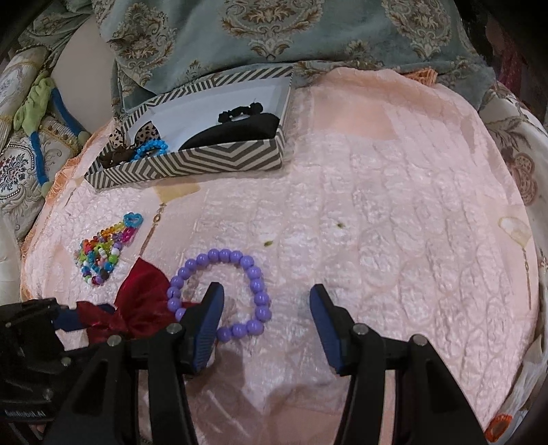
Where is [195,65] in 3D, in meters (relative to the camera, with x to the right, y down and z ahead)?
(-0.146, -0.356, 0.319)

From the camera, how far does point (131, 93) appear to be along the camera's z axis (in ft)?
1.216

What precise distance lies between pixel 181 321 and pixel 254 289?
0.056 meters

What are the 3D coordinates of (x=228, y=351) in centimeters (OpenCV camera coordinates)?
(-2.1, 6.9, 10.8)

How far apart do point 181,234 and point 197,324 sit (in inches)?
4.29

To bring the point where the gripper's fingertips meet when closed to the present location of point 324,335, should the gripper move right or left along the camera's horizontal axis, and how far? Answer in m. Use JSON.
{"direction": "right", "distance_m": 0.026}

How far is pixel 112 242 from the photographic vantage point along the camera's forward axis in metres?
0.178

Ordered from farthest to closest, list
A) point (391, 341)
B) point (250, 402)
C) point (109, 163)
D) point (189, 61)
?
point (189, 61), point (109, 163), point (250, 402), point (391, 341)

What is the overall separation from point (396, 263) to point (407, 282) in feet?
0.049

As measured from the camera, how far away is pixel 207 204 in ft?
0.597

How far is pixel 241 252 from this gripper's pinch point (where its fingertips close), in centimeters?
3.2

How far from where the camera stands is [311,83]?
279 mm

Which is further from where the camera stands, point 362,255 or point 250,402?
point 362,255

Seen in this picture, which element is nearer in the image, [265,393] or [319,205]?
[265,393]

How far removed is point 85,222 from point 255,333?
296 mm

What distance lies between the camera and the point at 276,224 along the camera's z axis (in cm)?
15.5

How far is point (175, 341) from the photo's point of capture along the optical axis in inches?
2.61

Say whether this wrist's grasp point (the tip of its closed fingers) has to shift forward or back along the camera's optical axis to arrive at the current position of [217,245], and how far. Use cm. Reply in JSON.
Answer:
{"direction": "forward", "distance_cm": 2.7}

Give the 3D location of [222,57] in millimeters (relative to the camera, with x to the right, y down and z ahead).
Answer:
(-83, -348, 298)

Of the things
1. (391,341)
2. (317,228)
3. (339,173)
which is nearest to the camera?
(391,341)

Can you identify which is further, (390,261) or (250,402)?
(390,261)

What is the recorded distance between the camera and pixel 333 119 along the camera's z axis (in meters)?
0.211

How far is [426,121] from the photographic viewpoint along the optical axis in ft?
0.622

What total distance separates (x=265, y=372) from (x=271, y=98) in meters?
0.328

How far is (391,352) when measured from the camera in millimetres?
62

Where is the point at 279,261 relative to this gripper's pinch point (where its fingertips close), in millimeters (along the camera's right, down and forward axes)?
(9, -18, 9)

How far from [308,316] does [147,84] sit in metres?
0.556
